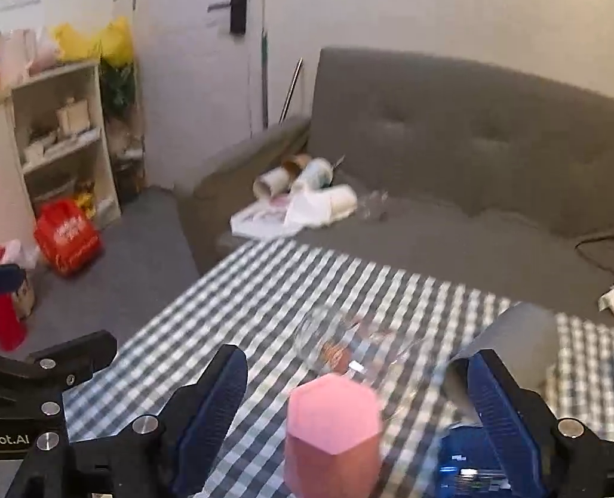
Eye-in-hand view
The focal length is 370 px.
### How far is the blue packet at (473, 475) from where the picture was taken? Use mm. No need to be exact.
164 millimetres.

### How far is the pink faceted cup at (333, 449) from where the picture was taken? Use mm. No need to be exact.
158 millimetres.

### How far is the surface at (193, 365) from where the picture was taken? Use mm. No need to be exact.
321 millimetres.

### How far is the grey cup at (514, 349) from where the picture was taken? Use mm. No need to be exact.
236 millimetres.

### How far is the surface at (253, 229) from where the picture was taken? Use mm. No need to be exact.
948 millimetres.

